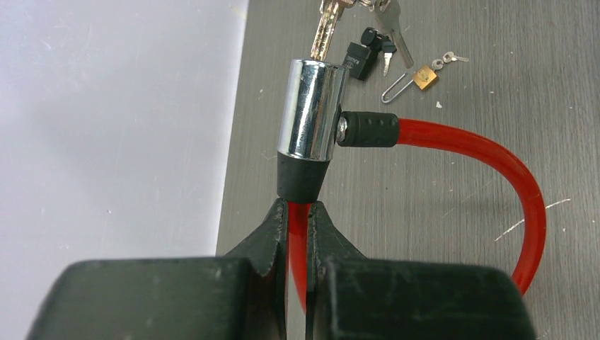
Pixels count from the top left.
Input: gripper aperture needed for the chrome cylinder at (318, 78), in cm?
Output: 2.3 cm.
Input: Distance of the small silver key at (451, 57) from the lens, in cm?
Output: 40.7 cm.
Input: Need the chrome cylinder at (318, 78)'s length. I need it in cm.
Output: 3.9 cm.
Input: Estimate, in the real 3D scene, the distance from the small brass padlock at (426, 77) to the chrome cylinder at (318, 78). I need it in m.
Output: 0.352 m.
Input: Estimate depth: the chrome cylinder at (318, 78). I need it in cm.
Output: 12.1 cm.
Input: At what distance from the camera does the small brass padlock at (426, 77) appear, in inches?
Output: 16.4 in.
